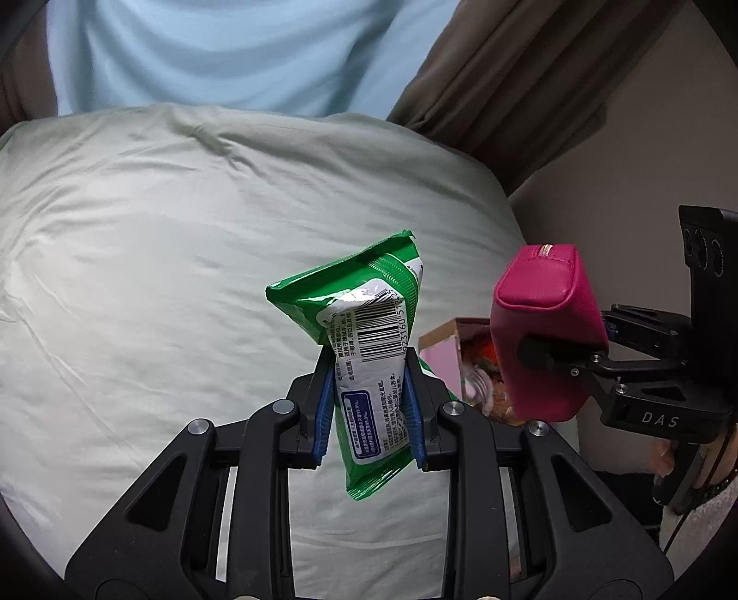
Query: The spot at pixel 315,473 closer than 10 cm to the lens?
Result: No
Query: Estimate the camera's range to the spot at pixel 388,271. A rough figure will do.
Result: 11 cm
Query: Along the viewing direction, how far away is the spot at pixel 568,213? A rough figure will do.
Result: 73 cm
